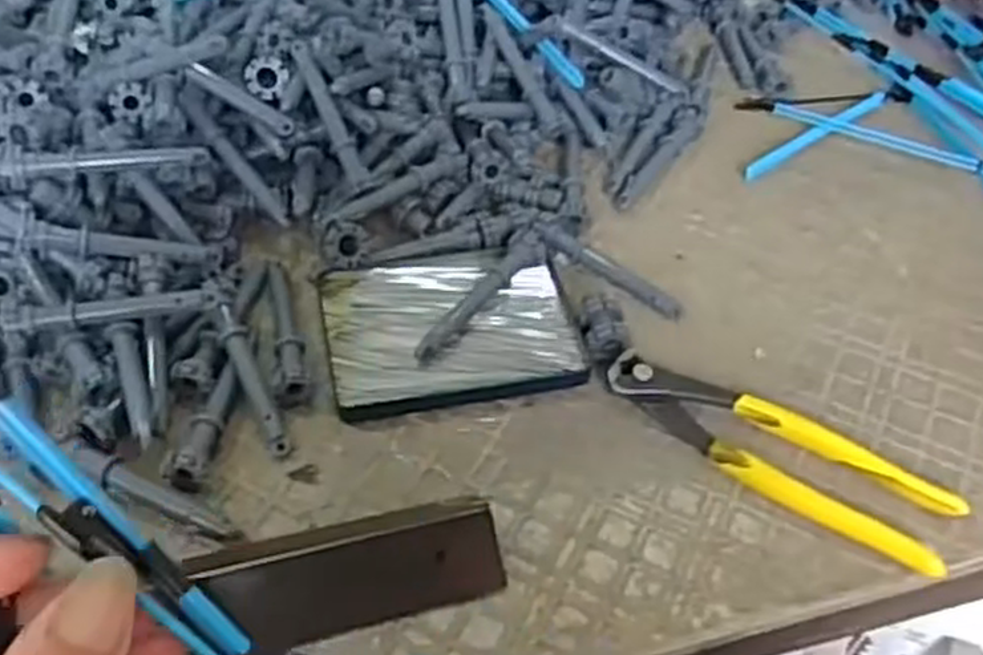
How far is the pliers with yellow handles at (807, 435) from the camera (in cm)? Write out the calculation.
Endpoints: (582, 305), (967, 516)
True span ≈ 20.9 cm
Span in pixels = sqrt((967 - 582)^2 + (516 - 305)^2) = 439 px
Focal length ≈ 990 px
Distance = focal length * true span / span in pixels = 990 * 20.9 / 439 = 47.1 cm
